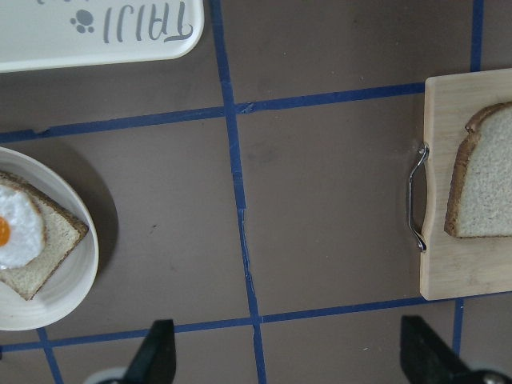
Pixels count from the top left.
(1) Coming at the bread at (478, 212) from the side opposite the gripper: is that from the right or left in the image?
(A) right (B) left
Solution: (A)
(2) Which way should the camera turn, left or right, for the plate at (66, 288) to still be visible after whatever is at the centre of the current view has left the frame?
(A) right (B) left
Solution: (B)
